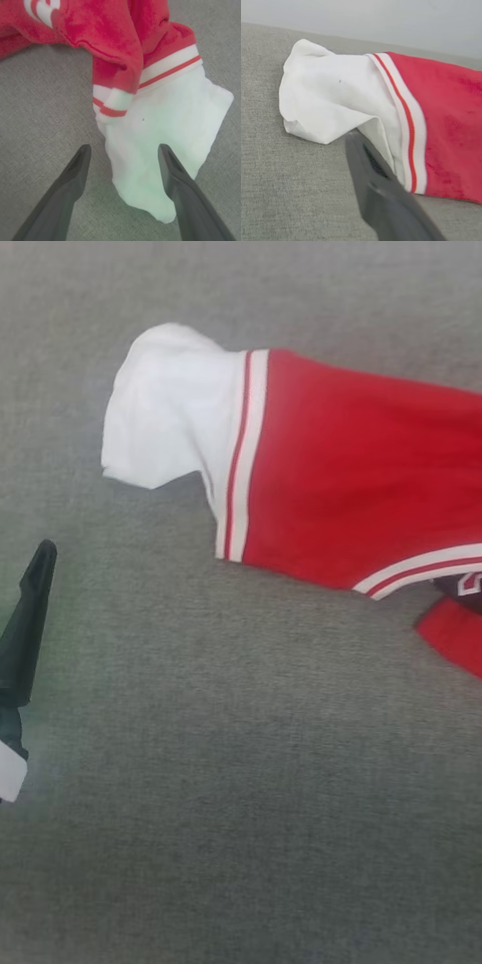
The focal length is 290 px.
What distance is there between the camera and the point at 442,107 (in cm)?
24.1

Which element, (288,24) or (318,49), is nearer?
(318,49)

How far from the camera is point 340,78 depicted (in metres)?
0.23

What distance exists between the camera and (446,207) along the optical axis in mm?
225

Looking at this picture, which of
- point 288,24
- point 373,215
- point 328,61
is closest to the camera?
point 373,215

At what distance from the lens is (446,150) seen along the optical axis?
0.23 meters

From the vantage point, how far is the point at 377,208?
0.08 m

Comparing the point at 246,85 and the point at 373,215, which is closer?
the point at 373,215

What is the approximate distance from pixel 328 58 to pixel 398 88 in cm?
6.3

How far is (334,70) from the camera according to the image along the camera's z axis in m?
0.24

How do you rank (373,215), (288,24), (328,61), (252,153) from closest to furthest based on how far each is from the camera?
(373,215), (252,153), (328,61), (288,24)

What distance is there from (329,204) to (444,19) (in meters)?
0.56

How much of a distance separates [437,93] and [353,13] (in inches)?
13.89

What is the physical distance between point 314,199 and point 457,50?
628 millimetres

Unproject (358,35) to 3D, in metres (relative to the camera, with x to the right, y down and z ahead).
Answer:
(-0.006, -0.172, 0.588)

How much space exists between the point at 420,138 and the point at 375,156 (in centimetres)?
13.4

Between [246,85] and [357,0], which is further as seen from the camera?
[357,0]

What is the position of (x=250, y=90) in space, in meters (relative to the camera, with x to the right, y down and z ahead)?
(-0.092, -0.025, 0.229)

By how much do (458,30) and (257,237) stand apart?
64.5cm

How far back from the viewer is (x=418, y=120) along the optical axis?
22.5 cm

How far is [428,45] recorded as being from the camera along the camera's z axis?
67.8cm

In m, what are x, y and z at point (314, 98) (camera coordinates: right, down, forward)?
(-0.037, -0.017, 0.228)

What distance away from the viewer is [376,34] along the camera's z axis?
0.60 m
